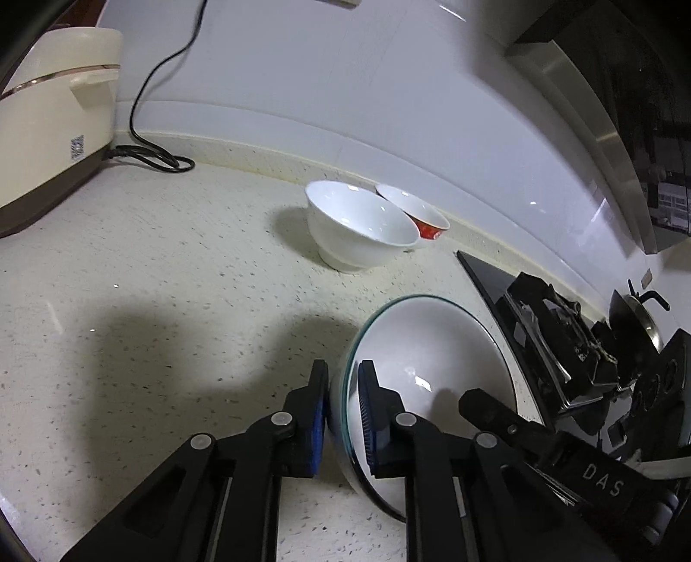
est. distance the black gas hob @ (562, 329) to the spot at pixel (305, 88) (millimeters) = 490
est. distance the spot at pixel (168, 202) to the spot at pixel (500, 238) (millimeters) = 592
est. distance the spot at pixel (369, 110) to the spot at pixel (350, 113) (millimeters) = 29
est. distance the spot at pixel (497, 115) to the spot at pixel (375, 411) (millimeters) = 497
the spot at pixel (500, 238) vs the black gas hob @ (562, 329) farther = spot at pixel (500, 238)
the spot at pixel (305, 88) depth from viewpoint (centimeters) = 29.3
